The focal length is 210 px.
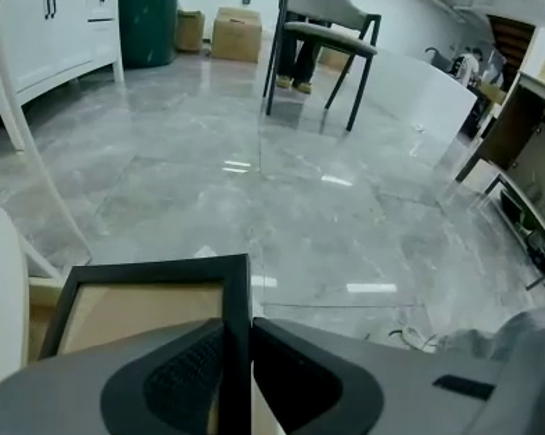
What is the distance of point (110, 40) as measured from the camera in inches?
31.09

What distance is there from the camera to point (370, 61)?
87.8 centimetres

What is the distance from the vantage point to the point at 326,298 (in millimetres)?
401

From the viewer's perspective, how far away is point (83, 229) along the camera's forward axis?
0.34m

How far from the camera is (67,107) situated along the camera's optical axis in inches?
27.34

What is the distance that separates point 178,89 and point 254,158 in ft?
2.73

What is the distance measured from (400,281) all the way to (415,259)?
0.384 ft

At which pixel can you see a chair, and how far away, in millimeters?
(322,39), 755 millimeters

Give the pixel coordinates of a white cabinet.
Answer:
[50,11]

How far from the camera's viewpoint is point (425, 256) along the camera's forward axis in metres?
0.56

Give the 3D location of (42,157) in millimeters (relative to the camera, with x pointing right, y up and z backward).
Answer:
(-765, 209, -437)

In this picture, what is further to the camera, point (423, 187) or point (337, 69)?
point (337, 69)

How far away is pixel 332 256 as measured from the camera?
0.47 metres

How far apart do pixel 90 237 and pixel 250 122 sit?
763mm

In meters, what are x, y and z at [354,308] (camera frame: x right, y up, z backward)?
(0.168, -0.181, -0.402)

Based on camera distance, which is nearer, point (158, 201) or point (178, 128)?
point (158, 201)

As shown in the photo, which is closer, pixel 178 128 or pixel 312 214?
pixel 312 214

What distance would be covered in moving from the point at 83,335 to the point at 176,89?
1347mm

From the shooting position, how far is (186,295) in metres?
0.12
